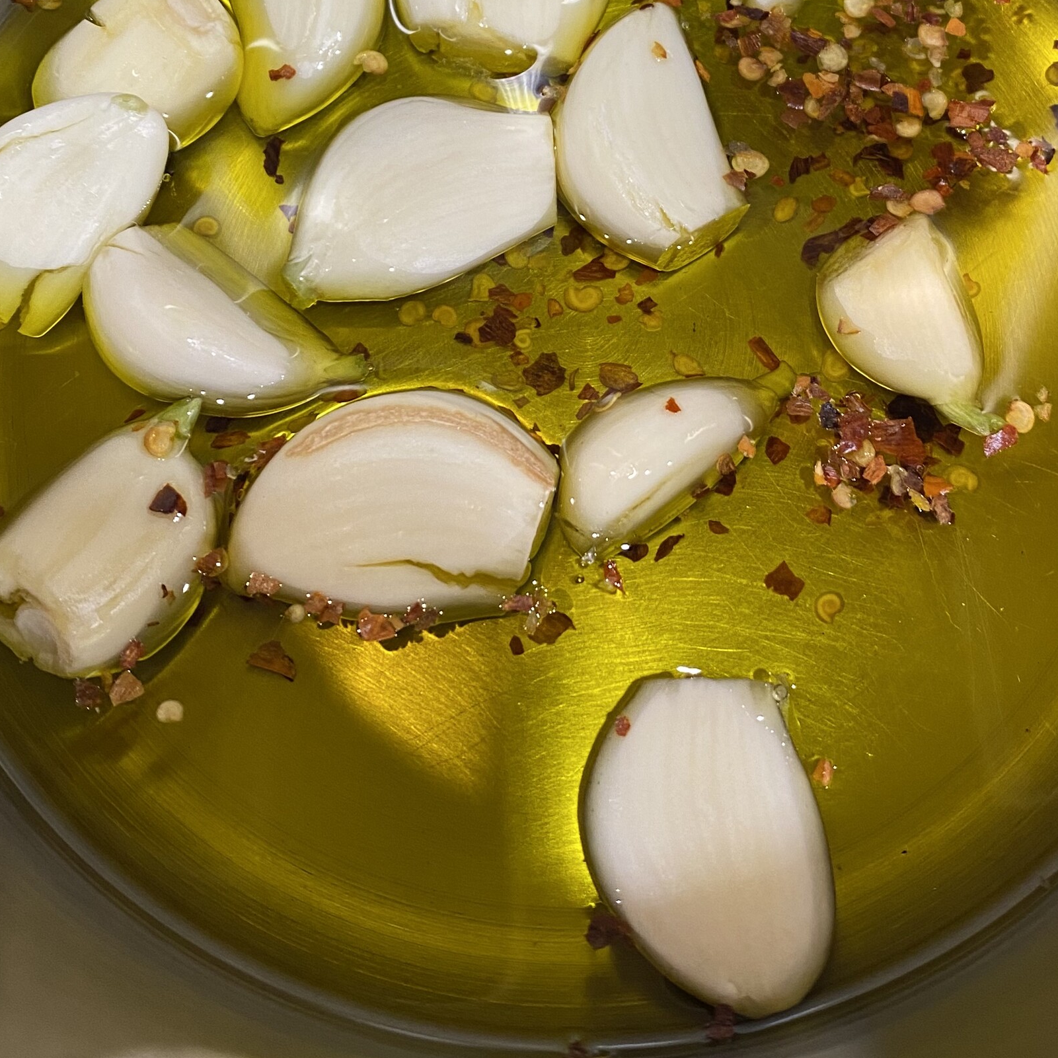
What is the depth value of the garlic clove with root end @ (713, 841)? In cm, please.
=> 15.5
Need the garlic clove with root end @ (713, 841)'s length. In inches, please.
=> 1.2
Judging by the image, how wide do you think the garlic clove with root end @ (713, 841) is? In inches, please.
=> 0.8
